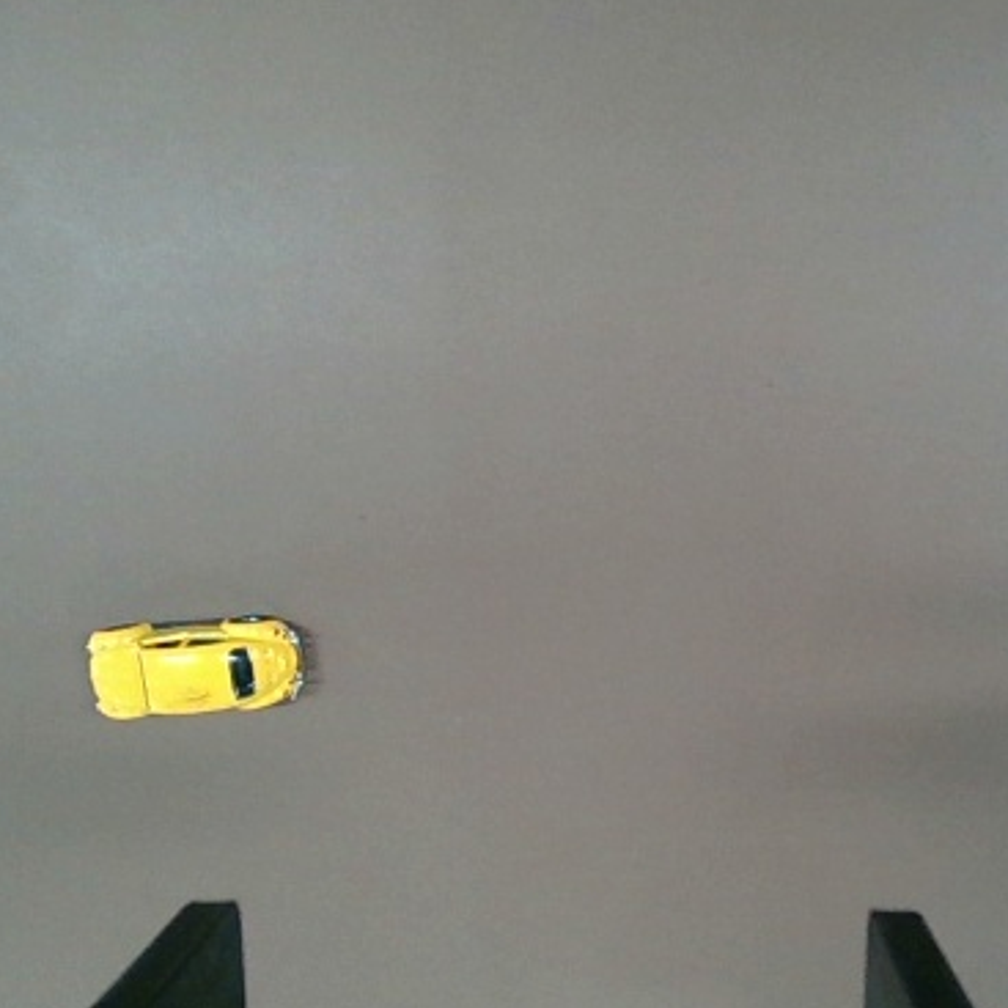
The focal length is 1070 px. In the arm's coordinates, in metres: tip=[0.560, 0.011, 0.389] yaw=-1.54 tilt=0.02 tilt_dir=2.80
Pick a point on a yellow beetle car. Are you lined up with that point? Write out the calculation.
Yellow beetle car: pixel (196, 666)
Going straight down, the gripper lands at: (610, 560)
Gap right in the image ≈ -0.204 m
Gap up in the image ≈ -0.046 m
Image right, in the arm's axes = (cos(yaw), sin(yaw)) = (cos(-1.54), sin(-1.54)) = (0.031, -1.000)
Image up, in the arm's axes = (-sin(yaw), cos(yaw)) = (1.000, 0.031)
Move = gap right · image right + gap up · image up = -0.204 · (0.031, -1.000) + (-0.046) · (1.000, 0.031) = (-0.052, 0.203) m
Target = tip + move = (0.560, 0.011) + (-0.052, 0.203) = (0.508, 0.214) m
Distance to move = √((-0.052)² + 0.203²) = 0.210 m
Lined up (within 0.02 m)? 0.210 ≥ 0.02, so no
